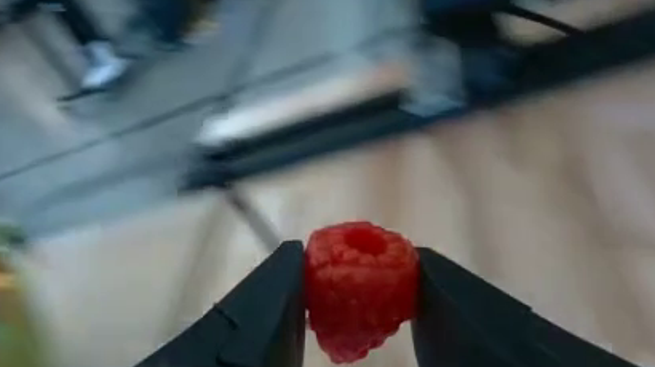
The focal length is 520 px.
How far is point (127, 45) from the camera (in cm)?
442.6
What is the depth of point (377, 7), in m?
3.25
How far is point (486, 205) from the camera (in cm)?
42.6
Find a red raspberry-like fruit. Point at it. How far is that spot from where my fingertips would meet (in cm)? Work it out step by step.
Where the fingertips would meet: at (357, 266), depth ~ 11.0 cm
Red raspberry-like fruit: at (360, 257), depth ~ 9.5 cm
Ahead = object depth - fingertip depth = 9.5 - 11.0 = -1.5 cm
Right of the fingertips ~ -0.1 cm
Down from the fingertips ~ -0.4 cm
Total distance = sqrt(ahead**2 + right**2 + down**2) = sqrt((-1.5)**2 + (-0.1)**2 + (-0.4)**2) = 1.6 cm
